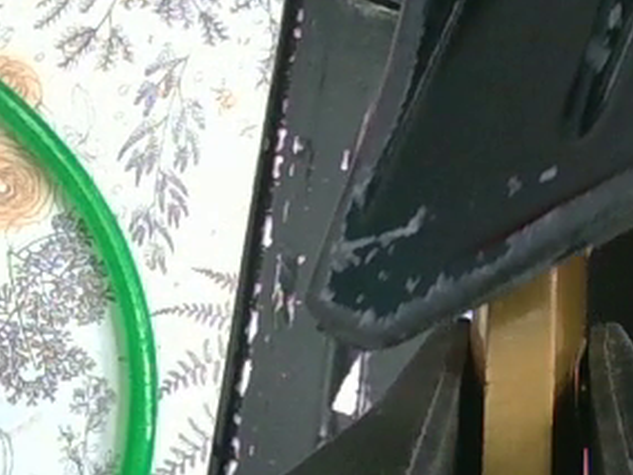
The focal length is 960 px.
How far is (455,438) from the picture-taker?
10.5 centimetres

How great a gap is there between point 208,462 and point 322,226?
127mm

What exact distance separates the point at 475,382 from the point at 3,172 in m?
0.35

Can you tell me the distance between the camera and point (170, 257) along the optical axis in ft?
1.52

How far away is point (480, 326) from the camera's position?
11.7 centimetres

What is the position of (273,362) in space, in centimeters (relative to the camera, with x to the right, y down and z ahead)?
(-1.8, 5.9, 47.4)

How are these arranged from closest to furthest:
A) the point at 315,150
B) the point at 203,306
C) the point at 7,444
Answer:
1. the point at 7,444
2. the point at 203,306
3. the point at 315,150

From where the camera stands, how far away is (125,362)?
0.44 metres

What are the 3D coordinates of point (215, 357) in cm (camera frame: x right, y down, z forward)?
(-4.3, 5.5, 46.3)

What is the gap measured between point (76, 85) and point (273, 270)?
0.12 metres

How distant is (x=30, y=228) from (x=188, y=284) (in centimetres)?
7.0

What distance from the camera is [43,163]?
0.44 m

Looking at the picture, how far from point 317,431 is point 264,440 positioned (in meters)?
0.03

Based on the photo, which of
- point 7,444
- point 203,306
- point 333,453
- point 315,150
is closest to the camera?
point 333,453

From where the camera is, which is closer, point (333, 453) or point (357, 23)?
point (333, 453)

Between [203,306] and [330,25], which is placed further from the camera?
[330,25]

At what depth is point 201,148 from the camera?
479 millimetres

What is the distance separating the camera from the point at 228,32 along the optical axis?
1.632 feet

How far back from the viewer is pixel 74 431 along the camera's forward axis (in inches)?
16.95

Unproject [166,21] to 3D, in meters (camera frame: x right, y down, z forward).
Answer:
(-0.069, -0.104, 0.484)

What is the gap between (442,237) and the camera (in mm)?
105

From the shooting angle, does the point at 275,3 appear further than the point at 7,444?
Yes
